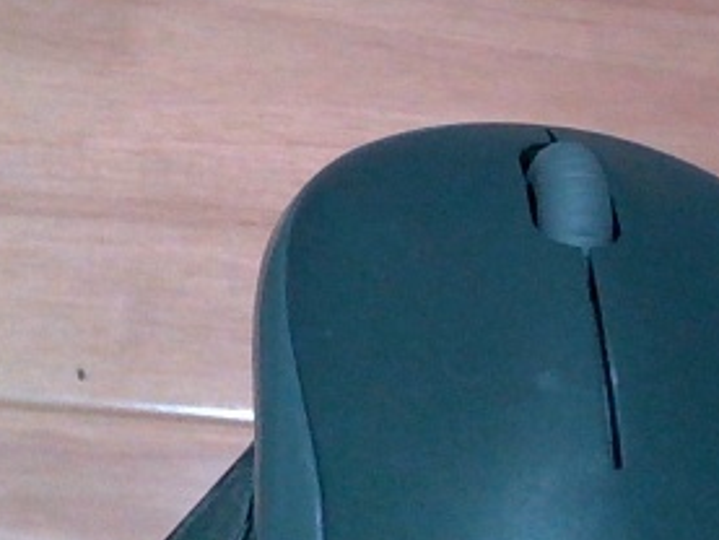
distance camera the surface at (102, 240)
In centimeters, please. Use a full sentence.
Measured from the camera, the surface at (102, 240) is 22.9 cm away.
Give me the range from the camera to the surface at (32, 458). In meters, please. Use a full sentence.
The surface at (32, 458) sits 0.196 m from the camera.
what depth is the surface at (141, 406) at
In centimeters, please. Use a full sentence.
Along the camera's viewing axis, the surface at (141, 406) is 20.3 cm out.
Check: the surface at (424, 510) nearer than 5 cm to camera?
No.
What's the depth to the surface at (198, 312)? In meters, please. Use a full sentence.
From the lens, the surface at (198, 312) is about 0.217 m away.
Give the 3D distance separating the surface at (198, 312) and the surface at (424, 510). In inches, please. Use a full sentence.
The distance of the surface at (198, 312) from the surface at (424, 510) is about 5.7 in.
